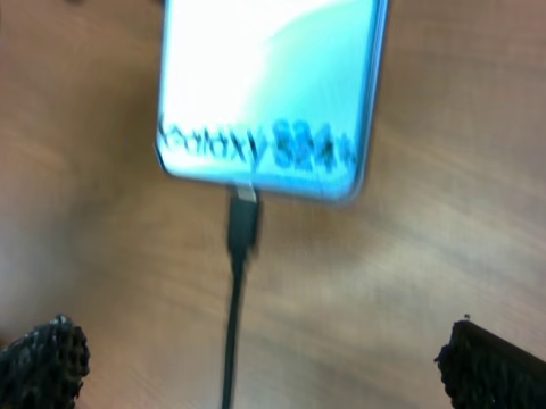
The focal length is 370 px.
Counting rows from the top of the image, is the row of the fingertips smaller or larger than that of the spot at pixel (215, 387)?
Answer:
Smaller.
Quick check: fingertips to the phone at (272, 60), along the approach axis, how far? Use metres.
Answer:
Around 0.042 metres.
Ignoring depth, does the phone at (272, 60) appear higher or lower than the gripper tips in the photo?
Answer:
Higher.
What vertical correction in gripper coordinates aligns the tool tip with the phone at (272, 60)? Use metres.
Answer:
Up: 0.064 metres.
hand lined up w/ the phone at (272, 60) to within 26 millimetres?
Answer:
No.
